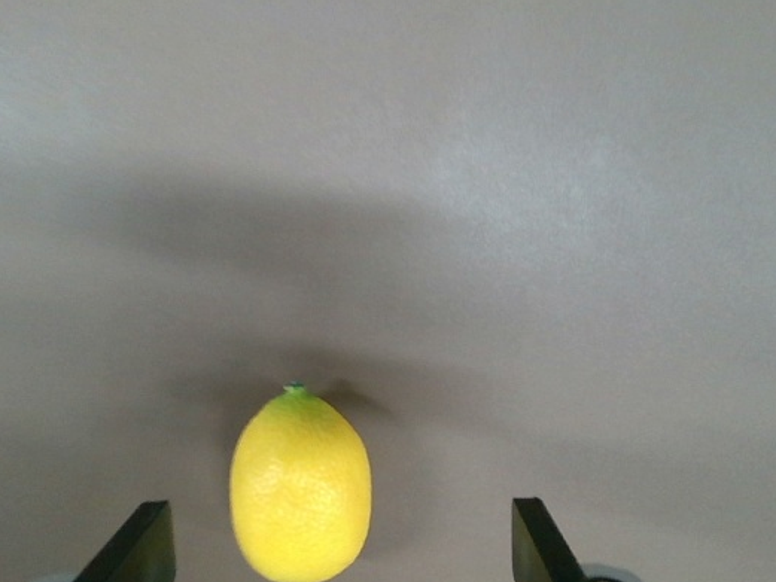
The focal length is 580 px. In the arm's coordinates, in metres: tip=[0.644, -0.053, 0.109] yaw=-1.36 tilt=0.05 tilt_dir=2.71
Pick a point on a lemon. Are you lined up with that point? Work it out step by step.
Lemon: at (300, 490)
Where the gripper would land: (363, 392)
Error right in the image ≈ -0.020 m
Error up in the image ≈ -0.015 m
Image right, in the arm's axes = (cos(yaw), sin(yaw)) = (cos(-1.36), sin(-1.36)) = (0.209, -0.978)
Image up, in the arm's axes = (-sin(yaw), cos(yaw)) = (0.978, 0.209)
Move = error right × image right + error up × image up = -0.020 × (0.209, -0.978) + (-0.015) × (0.978, 0.209) = (-0.019, 0.016) m
New position = tip + move = (0.644, -0.053) + (-0.019, 0.016) = (0.625, -0.037) m
Length of the move = √((-0.019)² + 0.016²) = 0.025 m
Lined up (within 0.02 m)? 0.025 ≥ 0.02, so no
